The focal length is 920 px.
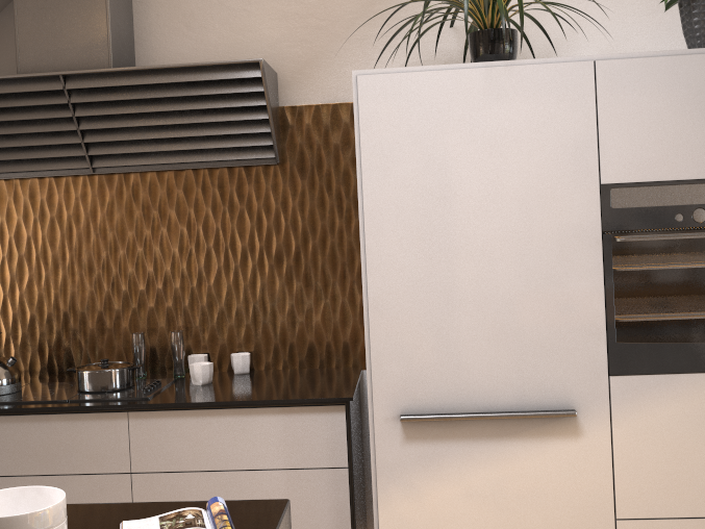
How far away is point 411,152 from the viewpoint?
9.55ft

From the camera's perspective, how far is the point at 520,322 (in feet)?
9.58

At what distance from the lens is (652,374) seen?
291 cm

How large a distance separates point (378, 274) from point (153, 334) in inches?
50.1

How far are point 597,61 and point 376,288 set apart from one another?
3.23 ft

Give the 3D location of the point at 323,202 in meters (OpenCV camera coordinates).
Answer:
(-0.12, -0.25, 3.72)

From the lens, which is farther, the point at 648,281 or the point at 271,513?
the point at 648,281

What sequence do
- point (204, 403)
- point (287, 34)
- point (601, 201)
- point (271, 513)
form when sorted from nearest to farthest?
point (271, 513) < point (601, 201) < point (204, 403) < point (287, 34)

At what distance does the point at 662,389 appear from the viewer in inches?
114

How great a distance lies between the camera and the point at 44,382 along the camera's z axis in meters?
3.67

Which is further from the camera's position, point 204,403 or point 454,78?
point 204,403

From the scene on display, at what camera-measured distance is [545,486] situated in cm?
294

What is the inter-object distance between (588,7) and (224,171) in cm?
159

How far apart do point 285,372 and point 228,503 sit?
164 centimetres

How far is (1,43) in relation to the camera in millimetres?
3769

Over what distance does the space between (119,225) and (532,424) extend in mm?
1868

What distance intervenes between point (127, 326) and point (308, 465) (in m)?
1.09

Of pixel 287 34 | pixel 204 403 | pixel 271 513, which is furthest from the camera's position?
pixel 287 34

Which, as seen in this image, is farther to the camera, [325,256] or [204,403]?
[325,256]

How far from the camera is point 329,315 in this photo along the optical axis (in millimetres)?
3745

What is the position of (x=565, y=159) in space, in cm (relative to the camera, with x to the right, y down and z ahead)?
(66, -33, 288)

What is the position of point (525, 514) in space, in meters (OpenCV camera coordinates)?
(0.54, 0.79, 2.95)

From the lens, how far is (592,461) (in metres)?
2.93
